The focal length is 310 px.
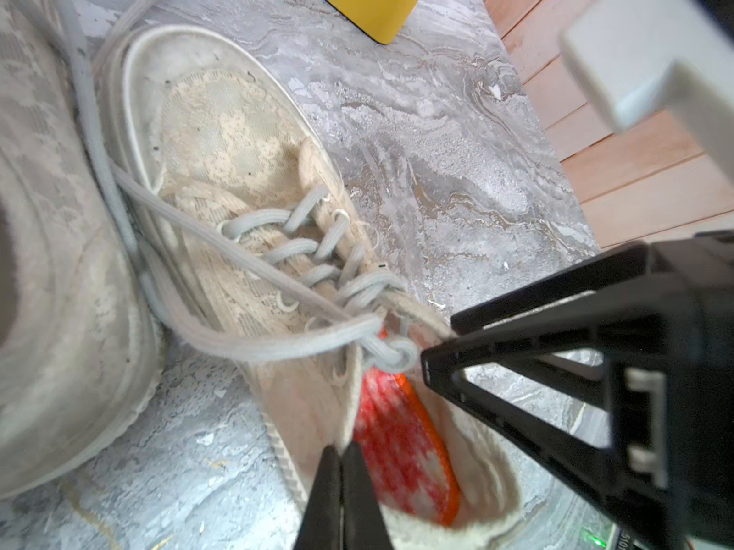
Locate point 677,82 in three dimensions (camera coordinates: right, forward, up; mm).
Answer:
(73, 81, 43)

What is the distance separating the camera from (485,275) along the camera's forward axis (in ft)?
0.89

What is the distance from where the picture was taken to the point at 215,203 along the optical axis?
4.57 inches

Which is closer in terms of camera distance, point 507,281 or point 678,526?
point 678,526

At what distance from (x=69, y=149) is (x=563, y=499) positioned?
37.3cm

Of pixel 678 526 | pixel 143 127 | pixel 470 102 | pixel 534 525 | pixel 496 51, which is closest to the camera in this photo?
pixel 678 526

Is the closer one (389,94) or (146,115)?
(146,115)

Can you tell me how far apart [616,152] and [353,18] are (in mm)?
385

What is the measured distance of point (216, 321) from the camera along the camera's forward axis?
0.341 feet

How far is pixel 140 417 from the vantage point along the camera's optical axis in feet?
0.40

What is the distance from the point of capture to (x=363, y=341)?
3.84 inches

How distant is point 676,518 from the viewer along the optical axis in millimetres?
82

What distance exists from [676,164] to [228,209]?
52.1cm

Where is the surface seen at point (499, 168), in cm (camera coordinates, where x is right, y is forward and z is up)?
(13.1, 32.3, 9.9)

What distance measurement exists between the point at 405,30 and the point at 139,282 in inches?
11.74

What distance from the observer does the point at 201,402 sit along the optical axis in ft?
0.44

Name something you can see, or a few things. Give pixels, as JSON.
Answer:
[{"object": "orange-red insole", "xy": [399, 442]}]

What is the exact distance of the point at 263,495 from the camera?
0.14 m
